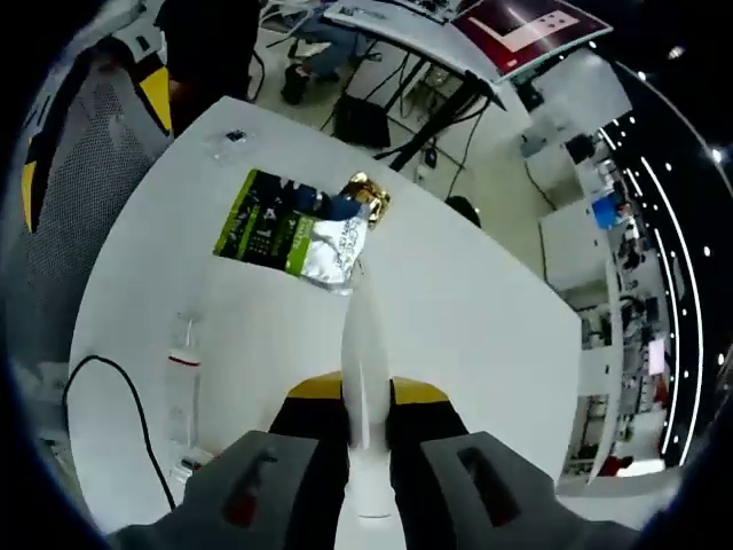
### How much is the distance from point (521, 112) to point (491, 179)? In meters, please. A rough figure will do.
About 0.9 m, straight-line.

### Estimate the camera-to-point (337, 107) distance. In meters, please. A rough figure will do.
Maybe 1.3 m.

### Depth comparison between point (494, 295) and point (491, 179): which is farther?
My answer is point (491, 179).

